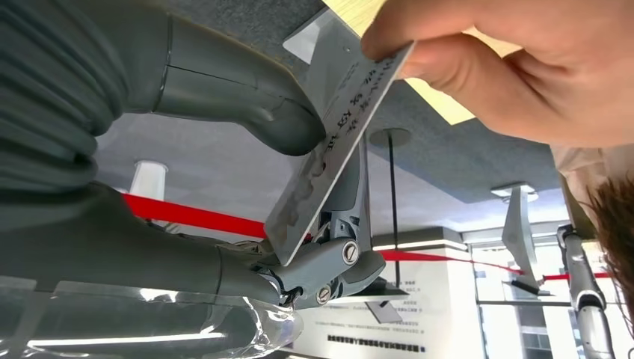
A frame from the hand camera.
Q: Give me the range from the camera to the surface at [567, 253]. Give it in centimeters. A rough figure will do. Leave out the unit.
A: 150
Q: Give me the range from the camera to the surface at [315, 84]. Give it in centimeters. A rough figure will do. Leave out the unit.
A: 121
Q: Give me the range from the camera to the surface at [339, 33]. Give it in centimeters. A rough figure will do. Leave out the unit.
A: 132
